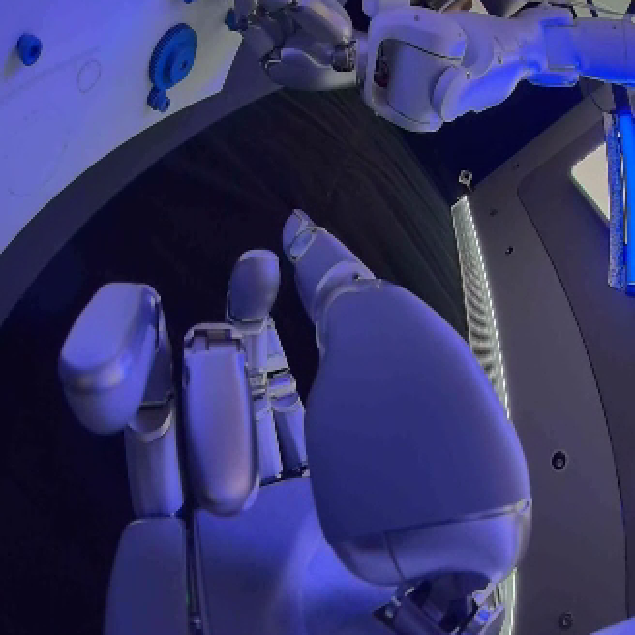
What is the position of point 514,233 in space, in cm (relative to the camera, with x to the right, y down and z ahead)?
(165.2, -58.0, 179.2)

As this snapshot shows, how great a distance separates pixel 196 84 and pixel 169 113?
0.166 feet

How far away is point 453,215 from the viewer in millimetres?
2651

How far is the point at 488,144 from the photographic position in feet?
7.331

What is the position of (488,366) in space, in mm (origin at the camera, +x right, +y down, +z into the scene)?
(1126, 257, 1487)

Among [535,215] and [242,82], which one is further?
[535,215]

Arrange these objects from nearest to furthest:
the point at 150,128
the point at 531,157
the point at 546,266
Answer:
the point at 150,128
the point at 546,266
the point at 531,157

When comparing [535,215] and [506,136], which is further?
[506,136]

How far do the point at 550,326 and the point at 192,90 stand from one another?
1892 millimetres

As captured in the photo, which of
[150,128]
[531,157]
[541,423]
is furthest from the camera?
[531,157]

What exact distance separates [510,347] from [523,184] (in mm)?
1401

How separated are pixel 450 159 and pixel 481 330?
1715 mm

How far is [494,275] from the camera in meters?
1.820

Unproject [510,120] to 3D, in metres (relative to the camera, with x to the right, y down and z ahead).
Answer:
(1.995, -1.664, 1.993)

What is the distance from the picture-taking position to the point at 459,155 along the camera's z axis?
8.026ft

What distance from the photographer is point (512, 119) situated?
197.4 centimetres

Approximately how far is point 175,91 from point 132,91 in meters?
0.080

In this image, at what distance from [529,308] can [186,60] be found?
199.1 cm

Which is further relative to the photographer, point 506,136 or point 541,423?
point 506,136

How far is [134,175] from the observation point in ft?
1.006

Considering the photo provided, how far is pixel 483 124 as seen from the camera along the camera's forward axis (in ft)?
7.093

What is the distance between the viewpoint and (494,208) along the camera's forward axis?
2133 mm

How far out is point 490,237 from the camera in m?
2.034
